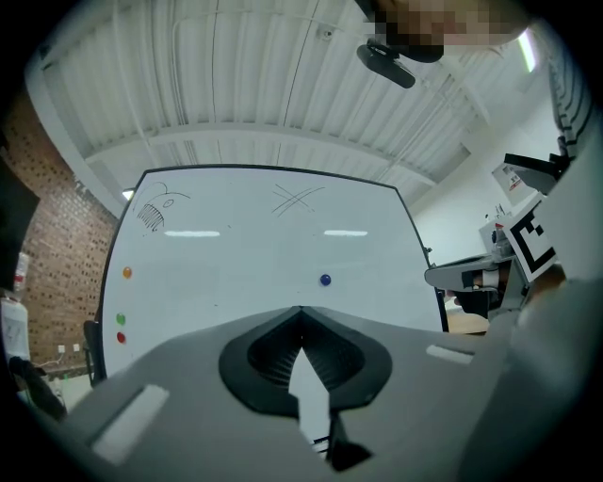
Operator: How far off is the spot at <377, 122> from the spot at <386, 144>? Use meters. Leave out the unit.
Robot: 0.44
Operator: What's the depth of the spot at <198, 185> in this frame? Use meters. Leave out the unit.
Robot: 0.40
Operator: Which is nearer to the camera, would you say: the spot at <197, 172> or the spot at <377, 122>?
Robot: spot at <197, 172>
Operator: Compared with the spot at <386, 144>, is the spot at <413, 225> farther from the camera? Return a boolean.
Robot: False
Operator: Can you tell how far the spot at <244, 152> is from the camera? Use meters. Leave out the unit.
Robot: 1.70
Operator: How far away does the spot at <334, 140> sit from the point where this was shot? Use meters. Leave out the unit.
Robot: 1.65
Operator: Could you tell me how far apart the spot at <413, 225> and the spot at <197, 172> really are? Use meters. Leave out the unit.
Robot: 0.96
